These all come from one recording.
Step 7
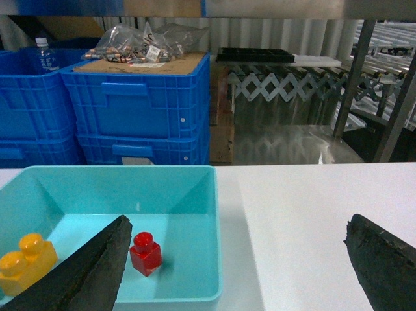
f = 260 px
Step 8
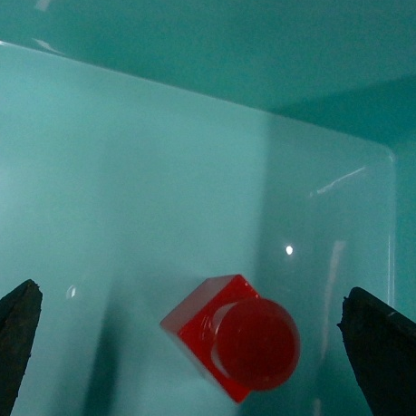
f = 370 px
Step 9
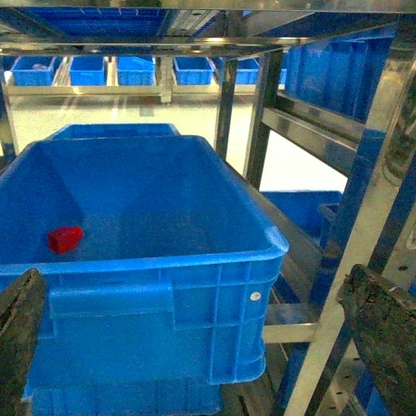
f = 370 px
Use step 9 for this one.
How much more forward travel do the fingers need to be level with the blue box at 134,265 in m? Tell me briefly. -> 0.161 m ahead.
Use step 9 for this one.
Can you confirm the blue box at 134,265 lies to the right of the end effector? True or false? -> False.
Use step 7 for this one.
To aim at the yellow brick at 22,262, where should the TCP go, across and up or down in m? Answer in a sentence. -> Correction is 0.242 m to the left and 0.197 m down.
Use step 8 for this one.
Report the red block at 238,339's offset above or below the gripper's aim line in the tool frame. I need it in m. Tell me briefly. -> Target offset 0.015 m down.
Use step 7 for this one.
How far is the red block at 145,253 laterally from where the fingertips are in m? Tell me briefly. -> 0.101 m to the left, more or less.
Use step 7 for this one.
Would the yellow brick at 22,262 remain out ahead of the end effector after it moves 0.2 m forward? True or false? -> False.
